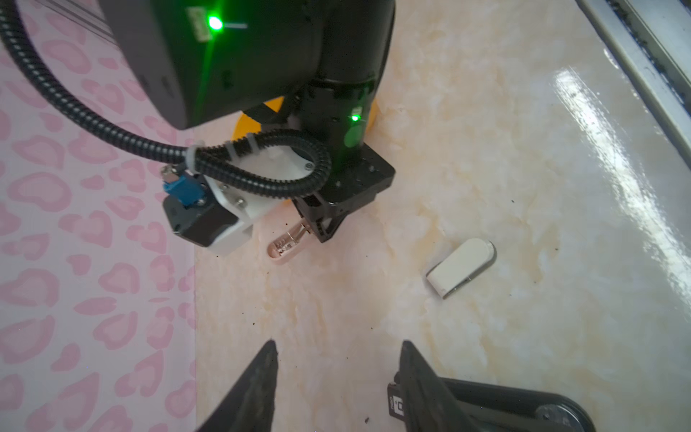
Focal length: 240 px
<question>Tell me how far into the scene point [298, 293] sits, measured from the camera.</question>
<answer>About 36.6 centimetres</answer>
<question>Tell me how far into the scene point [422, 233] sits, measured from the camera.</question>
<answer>About 27.2 centimetres</answer>
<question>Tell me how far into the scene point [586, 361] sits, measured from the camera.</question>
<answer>About 18.7 centimetres</answer>
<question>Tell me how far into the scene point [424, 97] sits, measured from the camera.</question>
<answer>About 29.3 centimetres</answer>
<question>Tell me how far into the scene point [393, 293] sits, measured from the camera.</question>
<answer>About 28.1 centimetres</answer>
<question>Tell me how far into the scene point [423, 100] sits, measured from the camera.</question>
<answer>About 29.4 centimetres</answer>
